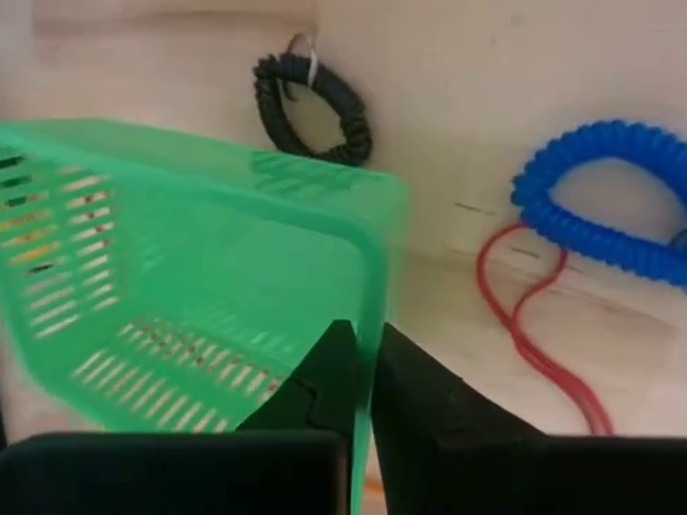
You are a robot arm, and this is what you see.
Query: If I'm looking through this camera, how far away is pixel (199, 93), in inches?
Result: 8.3 in
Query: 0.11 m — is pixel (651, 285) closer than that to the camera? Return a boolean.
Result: false
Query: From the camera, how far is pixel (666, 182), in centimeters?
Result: 13.2 cm
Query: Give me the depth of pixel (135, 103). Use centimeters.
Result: 23.4 cm
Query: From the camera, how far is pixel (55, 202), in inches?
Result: 6.8 in
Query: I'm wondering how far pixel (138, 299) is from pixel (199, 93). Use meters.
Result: 0.099 m
